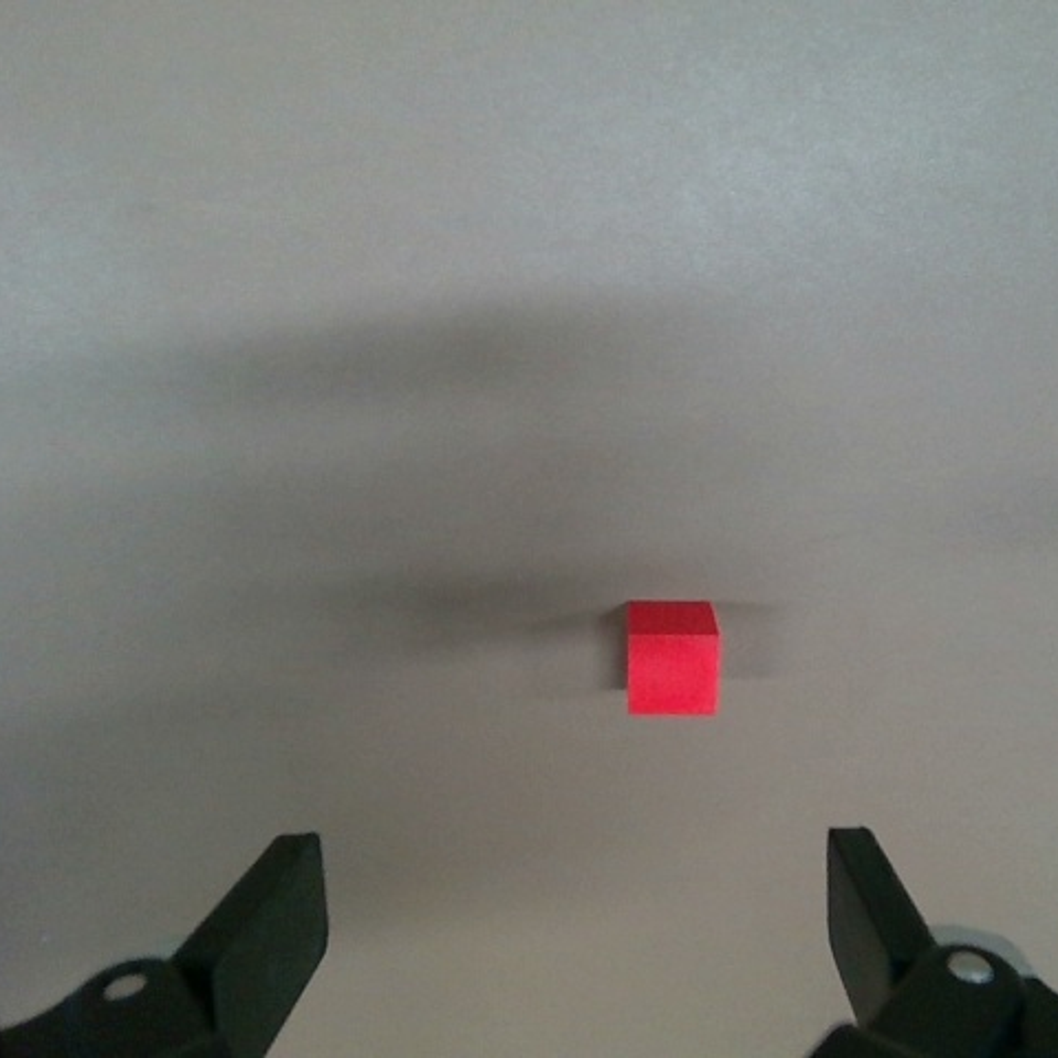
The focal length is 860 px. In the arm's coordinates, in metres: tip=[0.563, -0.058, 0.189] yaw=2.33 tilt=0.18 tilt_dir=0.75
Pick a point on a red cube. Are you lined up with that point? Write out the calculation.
Red cube: at (675, 640)
Going straight down, the gripper lands at: (601, 537)
Error right in the image ≈ 0.029 m
Error up in the image ≈ -0.032 m
Image right, in the arm's axes = (cos(yaw), sin(yaw)) = (cos(2.33), sin(2.33)) = (-0.688, 0.725)
Image up, in the arm's axes = (-sin(yaw), cos(yaw)) = (-0.725, -0.688)
Move = error right * image right + error up * image up = 0.029 * (-0.688, 0.725) + (-0.032) * (-0.725, -0.688) = (0.003, 0.043) m
Target = tip + move = (0.563, -0.058) + (0.003, 0.043) = (0.566, -0.015) m
Distance to move = sqrt(0.003^2 + 0.043^2) = 0.043 m
Lined up (within 0.02 m)? 0.043 >= 0.02, so no
